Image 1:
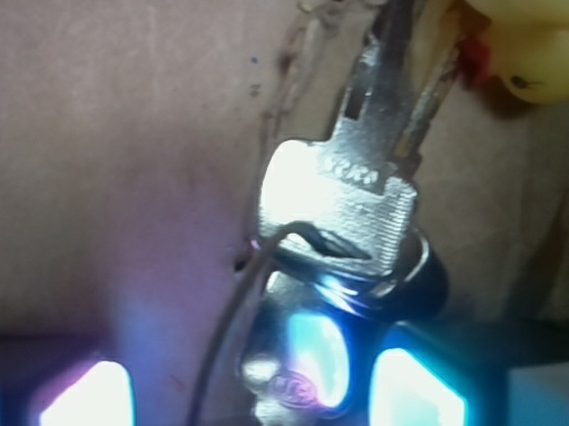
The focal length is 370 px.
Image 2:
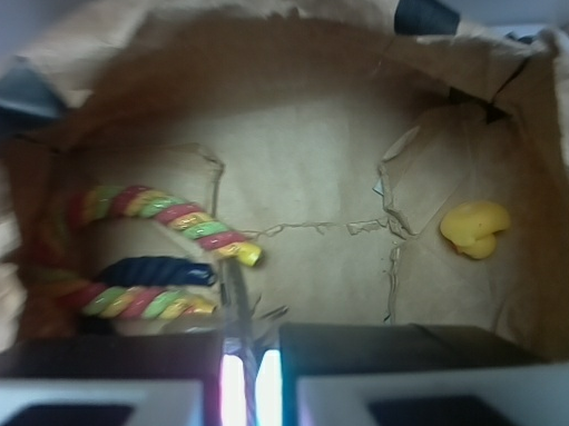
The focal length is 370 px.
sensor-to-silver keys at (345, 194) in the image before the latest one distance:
6.5cm.
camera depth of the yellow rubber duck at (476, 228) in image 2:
19.6cm.
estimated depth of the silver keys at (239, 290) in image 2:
21.2cm.
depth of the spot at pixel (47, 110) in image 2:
11.8cm.
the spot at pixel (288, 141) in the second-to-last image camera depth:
6.3cm.
